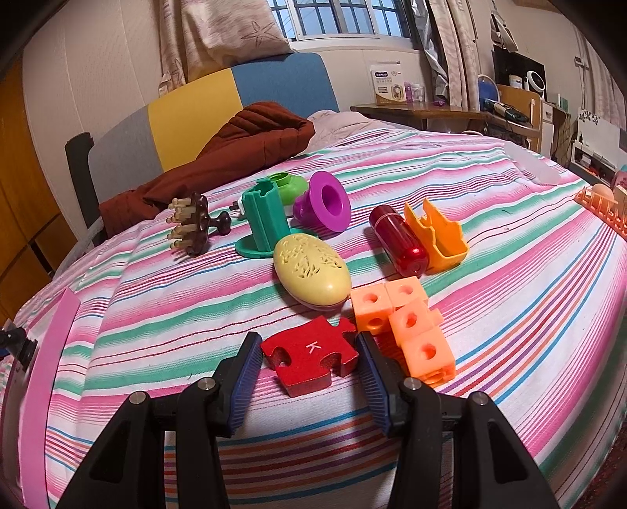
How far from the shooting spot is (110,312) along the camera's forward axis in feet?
0.618

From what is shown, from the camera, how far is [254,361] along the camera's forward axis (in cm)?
10.5

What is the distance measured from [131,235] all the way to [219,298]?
1.037 feet

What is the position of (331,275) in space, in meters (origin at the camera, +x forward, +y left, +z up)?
(0.135, -0.013, -0.001)

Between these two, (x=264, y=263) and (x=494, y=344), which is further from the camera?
(x=264, y=263)

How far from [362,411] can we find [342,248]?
128 mm

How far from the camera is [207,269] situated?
8.10 inches

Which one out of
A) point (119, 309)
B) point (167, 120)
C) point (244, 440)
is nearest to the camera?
point (244, 440)

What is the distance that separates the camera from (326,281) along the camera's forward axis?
133 mm

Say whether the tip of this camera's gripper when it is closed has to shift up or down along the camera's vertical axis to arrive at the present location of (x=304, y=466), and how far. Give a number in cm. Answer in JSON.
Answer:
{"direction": "down", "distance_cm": 4.6}

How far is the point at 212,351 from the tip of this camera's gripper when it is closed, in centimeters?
6.2

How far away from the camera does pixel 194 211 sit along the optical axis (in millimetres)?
206

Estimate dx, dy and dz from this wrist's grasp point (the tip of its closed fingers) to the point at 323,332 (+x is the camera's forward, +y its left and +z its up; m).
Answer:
(-0.011, -0.006, 0.007)

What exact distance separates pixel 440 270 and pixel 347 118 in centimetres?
61.0

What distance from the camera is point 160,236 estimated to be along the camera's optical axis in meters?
0.291

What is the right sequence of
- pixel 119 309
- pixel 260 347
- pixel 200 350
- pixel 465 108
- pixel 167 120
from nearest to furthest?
pixel 260 347 → pixel 200 350 → pixel 119 309 → pixel 167 120 → pixel 465 108

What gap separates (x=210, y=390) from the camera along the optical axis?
72mm

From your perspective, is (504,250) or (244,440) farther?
(504,250)

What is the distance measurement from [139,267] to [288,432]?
25.8 centimetres

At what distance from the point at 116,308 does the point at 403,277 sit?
268 millimetres

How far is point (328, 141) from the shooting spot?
0.527m

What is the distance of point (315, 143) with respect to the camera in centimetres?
54.7

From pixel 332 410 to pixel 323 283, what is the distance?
0.220ft

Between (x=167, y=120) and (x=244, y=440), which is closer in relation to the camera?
(x=244, y=440)

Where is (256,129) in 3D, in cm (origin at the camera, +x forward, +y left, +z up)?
(46.9, 11.8, 32.7)

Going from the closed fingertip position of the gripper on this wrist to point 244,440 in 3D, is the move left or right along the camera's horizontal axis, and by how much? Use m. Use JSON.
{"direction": "left", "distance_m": 0.031}

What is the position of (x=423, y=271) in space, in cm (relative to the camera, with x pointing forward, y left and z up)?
(14.7, -7.6, 0.1)
